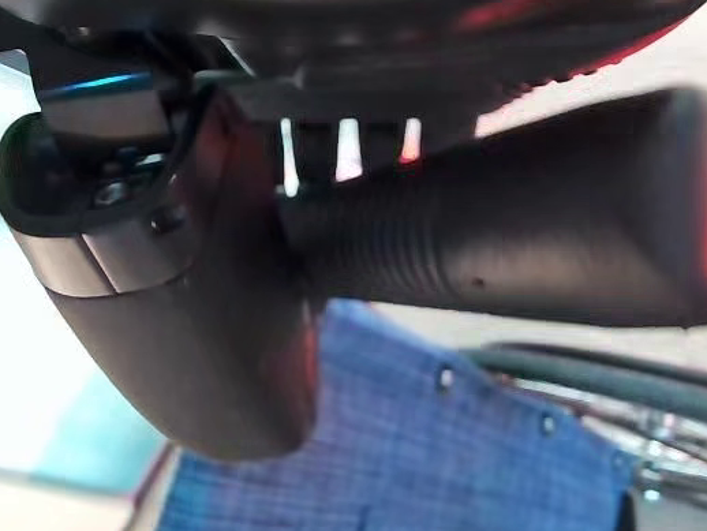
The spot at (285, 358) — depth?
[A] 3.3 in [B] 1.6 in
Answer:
A
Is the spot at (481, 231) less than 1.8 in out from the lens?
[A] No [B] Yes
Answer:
A
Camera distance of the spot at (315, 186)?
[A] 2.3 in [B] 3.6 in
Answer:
B
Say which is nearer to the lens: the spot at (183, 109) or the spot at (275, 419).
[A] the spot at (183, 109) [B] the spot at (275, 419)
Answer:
A
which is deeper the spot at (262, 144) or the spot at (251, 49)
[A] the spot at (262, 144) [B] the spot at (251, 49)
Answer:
A
